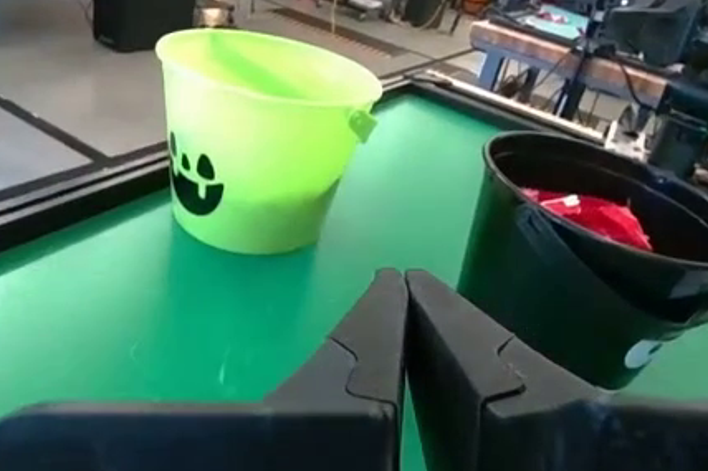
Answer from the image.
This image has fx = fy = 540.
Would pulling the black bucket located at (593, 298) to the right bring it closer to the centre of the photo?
no
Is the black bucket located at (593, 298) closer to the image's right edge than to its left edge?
yes
